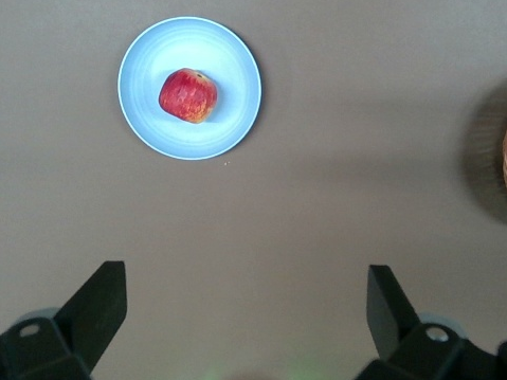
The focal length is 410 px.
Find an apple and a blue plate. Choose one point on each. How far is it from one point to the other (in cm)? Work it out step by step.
Apple: at (187, 96), depth ≈ 52.1 cm
Blue plate: at (173, 48), depth ≈ 57.3 cm
Offset across the image ≈ 8.0 cm
Depth offset = 57.3 - 52.1 = 5.2 cm
Distance = √(offset across the image² + depth offset²) = √(8.0² + 5.2²) = 9.5 cm
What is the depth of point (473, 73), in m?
0.58
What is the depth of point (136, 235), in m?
0.64
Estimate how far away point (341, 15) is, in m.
0.57
